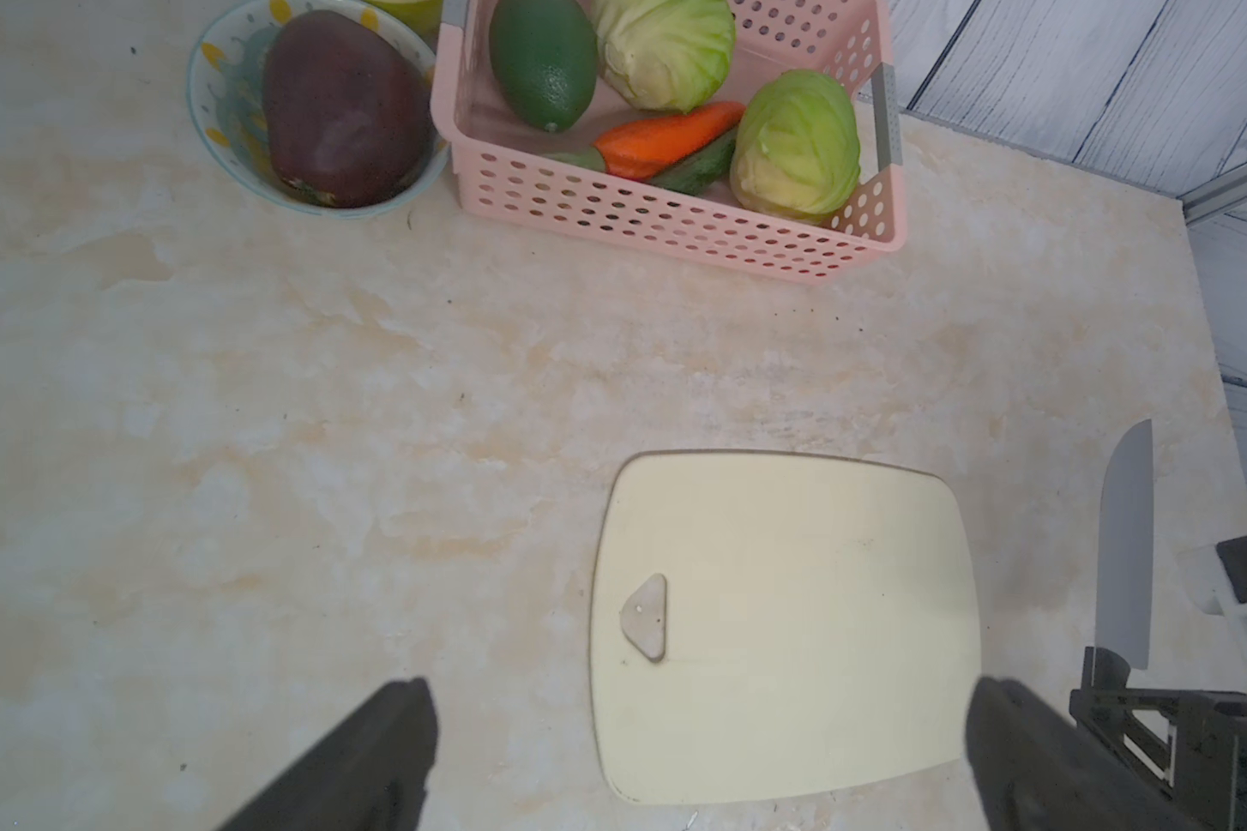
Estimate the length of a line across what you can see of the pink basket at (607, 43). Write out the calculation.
Real size: about 30.2 cm
Opposite edges: (443, 10), (893, 103)
Size in the image = sqrt((893 - 443)^2 + (103 - 10)^2) = 460 px
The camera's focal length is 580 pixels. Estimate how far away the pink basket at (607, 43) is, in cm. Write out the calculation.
Depth = focal length * real size / size in the image = 580 * 30.2 / 460 = 38.1 cm
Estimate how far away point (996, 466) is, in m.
0.478
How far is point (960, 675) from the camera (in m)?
0.418
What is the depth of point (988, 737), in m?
0.085
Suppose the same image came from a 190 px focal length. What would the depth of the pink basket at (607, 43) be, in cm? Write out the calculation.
Depth = focal length * real size / size in the image = 190 * 30.2 / 460 = 12.5 cm
